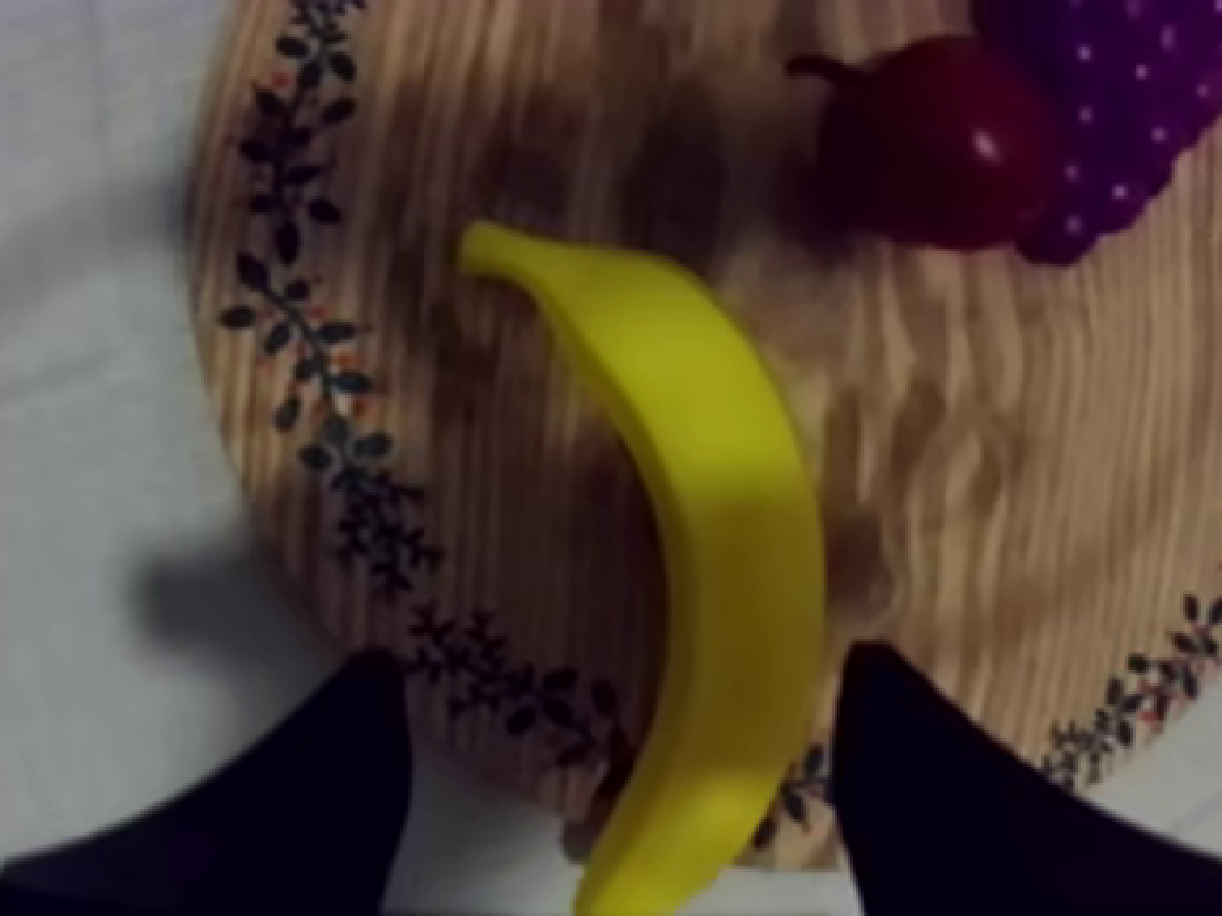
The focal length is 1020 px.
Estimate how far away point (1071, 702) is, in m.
0.24
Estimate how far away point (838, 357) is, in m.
0.23
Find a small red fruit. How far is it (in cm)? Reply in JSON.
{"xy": [948, 147], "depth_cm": 18.9}
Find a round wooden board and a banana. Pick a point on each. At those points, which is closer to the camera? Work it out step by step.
Round wooden board: pixel (1013, 498), depth ≈ 23.5 cm
Banana: pixel (728, 498), depth ≈ 18.4 cm
Compare the depths: 18.4 < 23.5
Answer: banana
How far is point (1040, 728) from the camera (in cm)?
23.5
